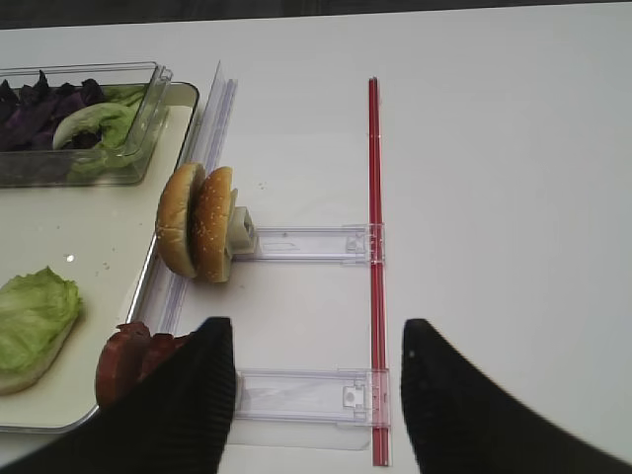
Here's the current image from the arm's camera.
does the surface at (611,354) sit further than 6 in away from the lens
Yes.
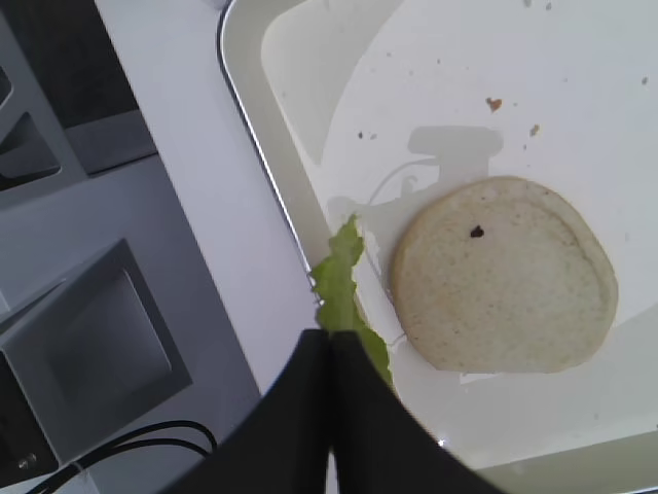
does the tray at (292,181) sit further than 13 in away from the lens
No.
